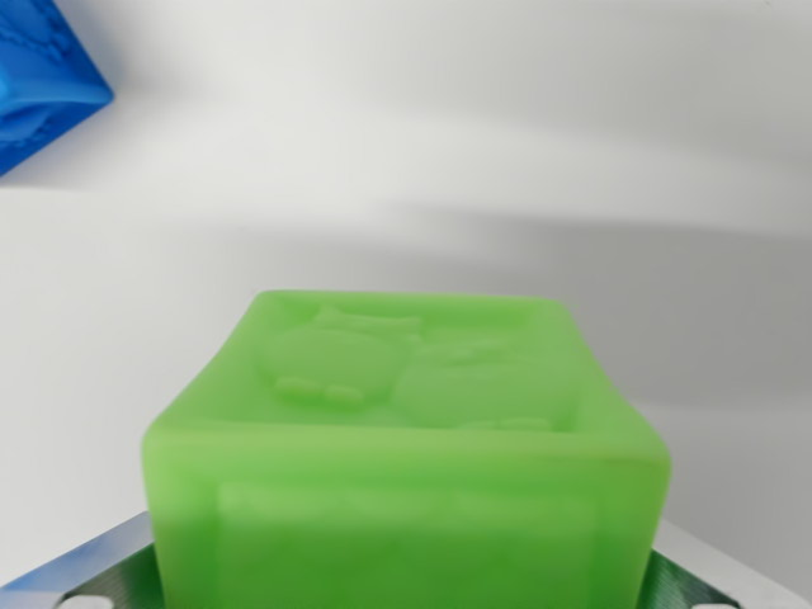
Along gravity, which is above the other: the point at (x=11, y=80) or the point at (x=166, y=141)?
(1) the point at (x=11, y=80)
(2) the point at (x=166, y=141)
(1)
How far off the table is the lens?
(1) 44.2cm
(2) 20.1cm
(2)
